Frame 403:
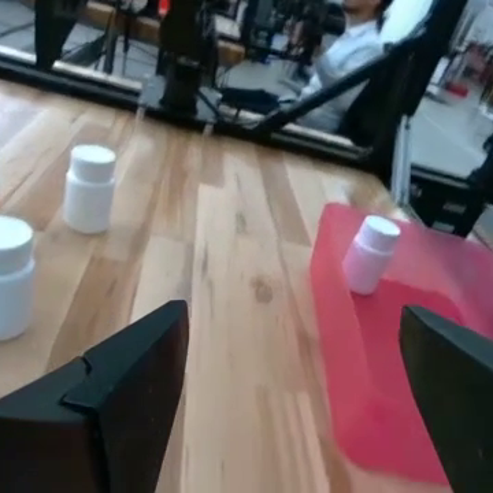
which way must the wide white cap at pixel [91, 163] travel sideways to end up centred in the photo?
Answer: right
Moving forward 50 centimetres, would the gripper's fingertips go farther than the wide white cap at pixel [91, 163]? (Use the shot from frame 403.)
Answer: yep
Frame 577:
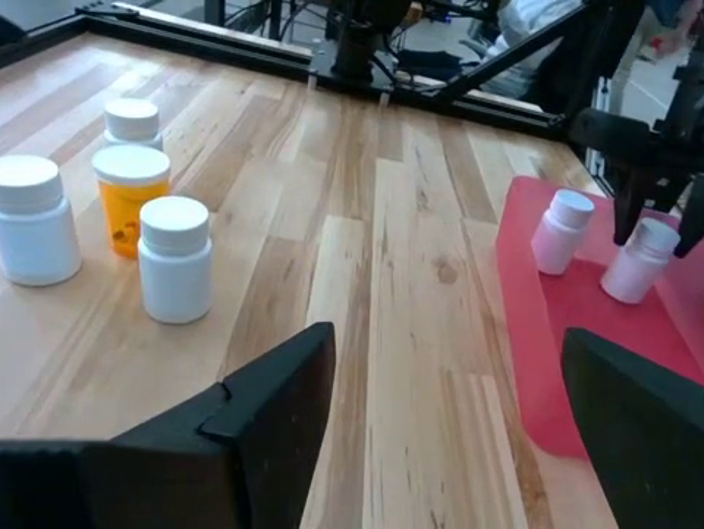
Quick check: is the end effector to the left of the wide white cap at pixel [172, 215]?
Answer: nope
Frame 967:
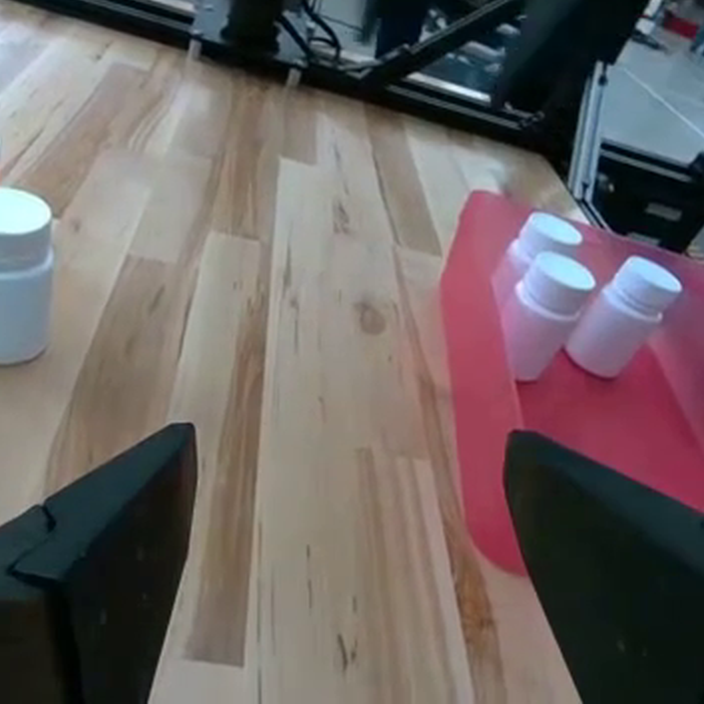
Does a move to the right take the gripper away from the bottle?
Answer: nope
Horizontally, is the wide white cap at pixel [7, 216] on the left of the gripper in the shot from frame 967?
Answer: yep
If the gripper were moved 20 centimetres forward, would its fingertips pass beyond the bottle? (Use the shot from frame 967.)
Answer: nope
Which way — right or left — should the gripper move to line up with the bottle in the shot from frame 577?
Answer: left
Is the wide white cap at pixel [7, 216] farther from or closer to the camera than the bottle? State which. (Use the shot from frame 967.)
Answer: closer
